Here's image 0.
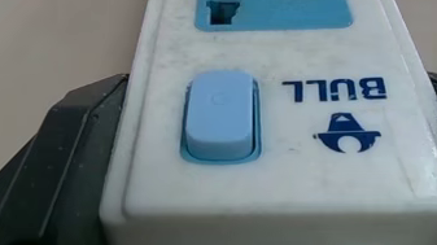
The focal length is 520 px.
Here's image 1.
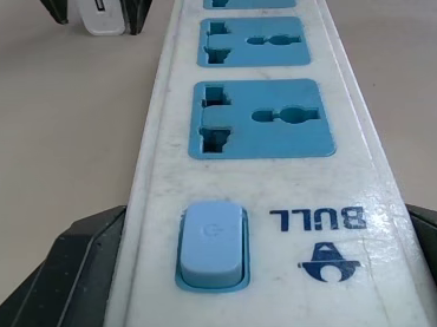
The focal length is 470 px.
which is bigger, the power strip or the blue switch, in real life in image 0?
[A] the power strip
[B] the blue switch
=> A
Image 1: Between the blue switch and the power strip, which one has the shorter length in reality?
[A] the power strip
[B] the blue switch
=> B
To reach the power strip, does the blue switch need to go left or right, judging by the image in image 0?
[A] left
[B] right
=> B
